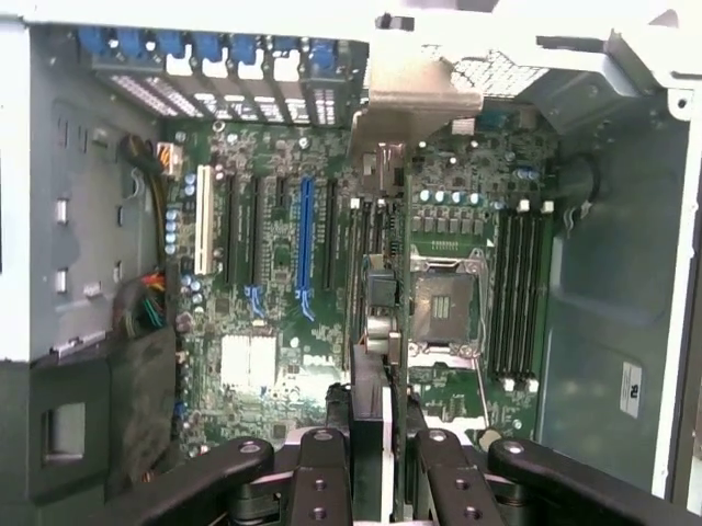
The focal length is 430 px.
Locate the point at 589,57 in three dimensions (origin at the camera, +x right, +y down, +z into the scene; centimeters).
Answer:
(12.3, -10.9, 22.0)

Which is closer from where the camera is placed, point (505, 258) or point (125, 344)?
point (125, 344)

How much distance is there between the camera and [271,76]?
246 mm

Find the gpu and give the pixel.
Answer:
(381, 289)

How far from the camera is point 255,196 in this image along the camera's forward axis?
0.348 m

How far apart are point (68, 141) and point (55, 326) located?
10.1cm

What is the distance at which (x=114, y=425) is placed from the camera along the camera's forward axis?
0.815ft

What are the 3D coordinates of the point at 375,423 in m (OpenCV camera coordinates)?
(0.007, 0.043, 0.120)

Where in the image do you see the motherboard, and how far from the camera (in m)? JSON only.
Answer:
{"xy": [264, 252], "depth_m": 0.354}

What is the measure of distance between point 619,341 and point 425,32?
214mm

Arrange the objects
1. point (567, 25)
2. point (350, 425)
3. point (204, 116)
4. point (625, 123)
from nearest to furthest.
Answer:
point (350, 425) → point (567, 25) → point (625, 123) → point (204, 116)

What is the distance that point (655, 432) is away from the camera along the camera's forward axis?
0.733 ft

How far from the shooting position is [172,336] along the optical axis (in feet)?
1.079

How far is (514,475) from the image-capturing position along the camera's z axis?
0.307ft

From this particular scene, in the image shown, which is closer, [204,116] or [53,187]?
[53,187]

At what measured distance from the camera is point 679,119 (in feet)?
0.710

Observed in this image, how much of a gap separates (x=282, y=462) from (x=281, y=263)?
26.2cm

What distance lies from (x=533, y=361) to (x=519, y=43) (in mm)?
254

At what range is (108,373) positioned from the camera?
9.51 inches
